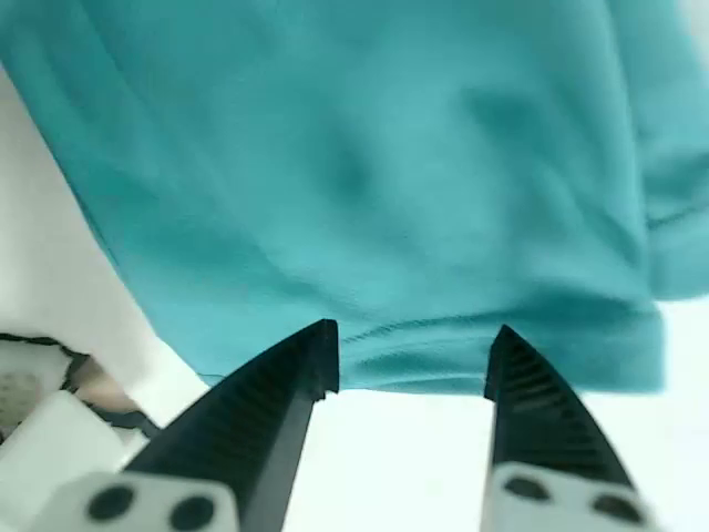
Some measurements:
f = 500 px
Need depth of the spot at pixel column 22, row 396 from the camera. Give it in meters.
about 0.214 m
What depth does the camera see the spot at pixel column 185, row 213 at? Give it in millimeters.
about 172 mm
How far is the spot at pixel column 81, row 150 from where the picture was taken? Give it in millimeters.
about 165 mm
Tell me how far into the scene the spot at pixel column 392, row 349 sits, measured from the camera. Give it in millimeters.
about 181 mm
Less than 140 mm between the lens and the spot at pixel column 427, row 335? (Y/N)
N
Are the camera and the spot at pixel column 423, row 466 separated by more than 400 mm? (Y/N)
N
